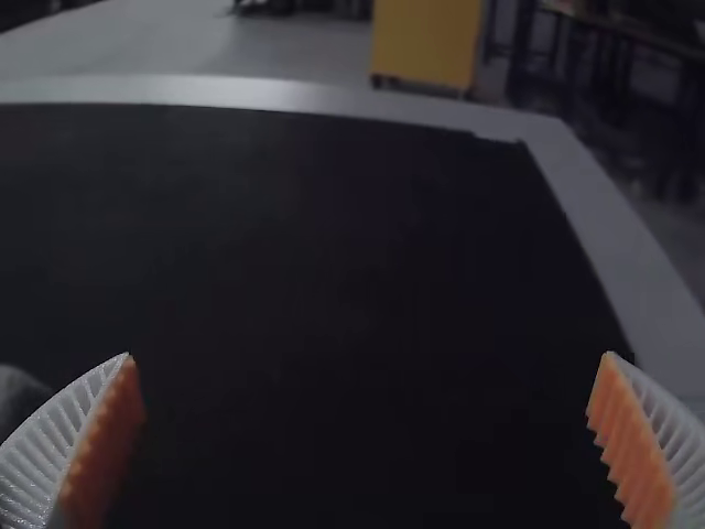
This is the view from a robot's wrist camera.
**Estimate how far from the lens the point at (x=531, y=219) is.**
65.9 centimeters

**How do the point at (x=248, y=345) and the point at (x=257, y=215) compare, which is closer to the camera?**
the point at (x=248, y=345)

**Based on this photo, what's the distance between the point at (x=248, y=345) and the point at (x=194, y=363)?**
4.3 centimeters

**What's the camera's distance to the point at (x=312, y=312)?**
46.1 centimeters

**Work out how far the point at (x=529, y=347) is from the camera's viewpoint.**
44.9 centimeters

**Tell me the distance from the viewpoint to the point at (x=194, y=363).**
39.5 centimeters

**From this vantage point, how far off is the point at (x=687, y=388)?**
41.7 centimeters

